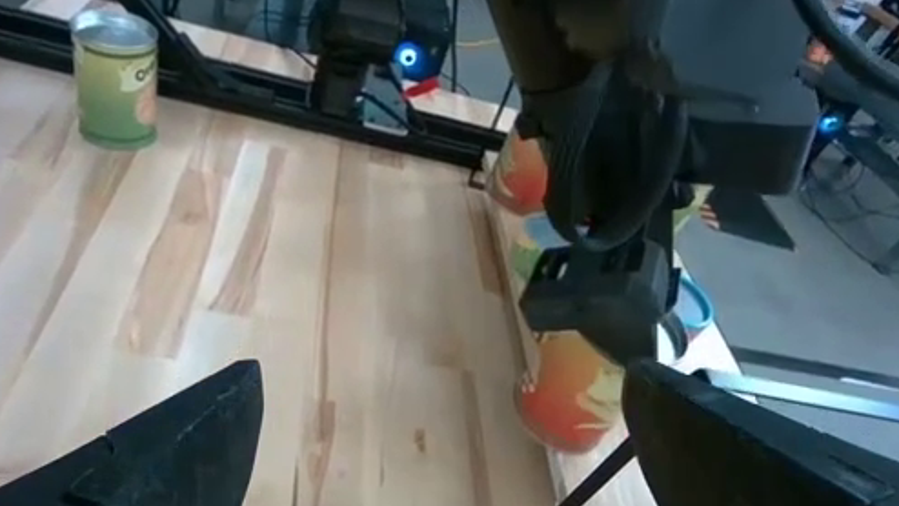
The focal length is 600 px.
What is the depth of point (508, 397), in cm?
46.2
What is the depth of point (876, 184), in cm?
320.3
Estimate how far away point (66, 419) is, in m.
0.352
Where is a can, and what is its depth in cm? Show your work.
Location: (117, 39)
Opposite edges: (114, 11), (114, 148)
Size in pixels = 148 - 11 = 137 px
Real size ≈ 11.5 cm
Distance = focal length × real size / size in pixels = 600 × 11.5 / 137 = 50.4 cm
